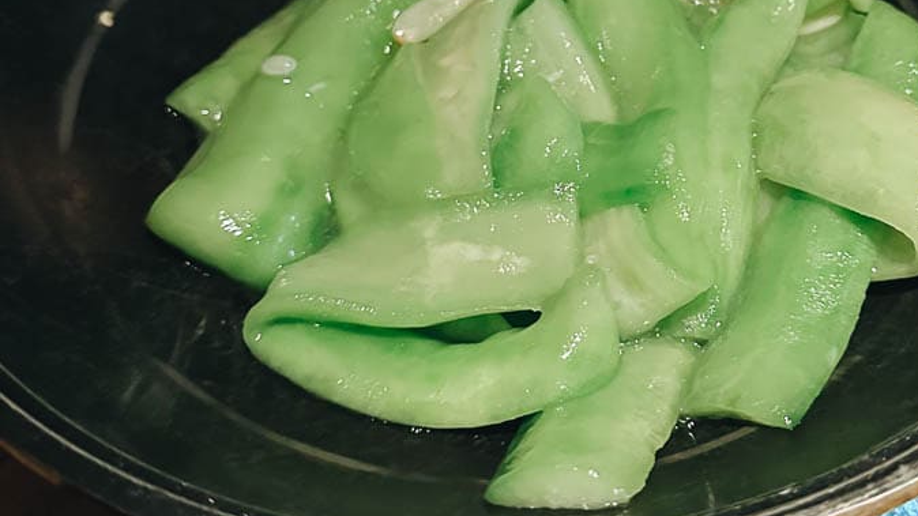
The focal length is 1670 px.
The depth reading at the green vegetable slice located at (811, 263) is 0.351 meters.
